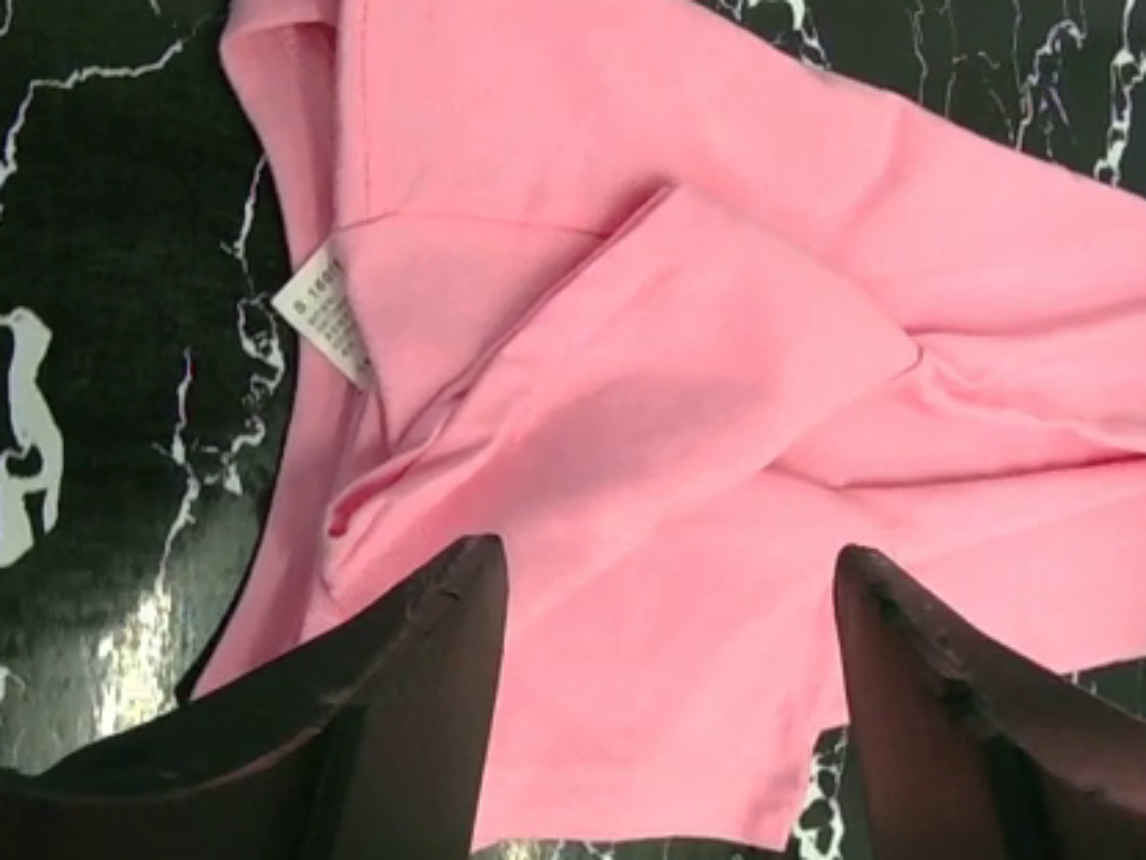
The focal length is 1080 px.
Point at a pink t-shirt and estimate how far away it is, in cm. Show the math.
Pixel: (714, 315)
Edge pixels: (524, 837), (866, 87)
Span in the image = √((866 − 524)² + (837 − 87)²) = 824 px
True span ≈ 26.2 cm
Depth = focal length × true span / span in the image = 1080 × 26.2 / 824 = 34.3 cm
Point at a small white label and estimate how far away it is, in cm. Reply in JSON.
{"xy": [315, 307], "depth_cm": 25.4}
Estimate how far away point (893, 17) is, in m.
0.391
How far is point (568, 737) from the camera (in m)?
0.304
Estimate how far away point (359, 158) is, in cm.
25.4
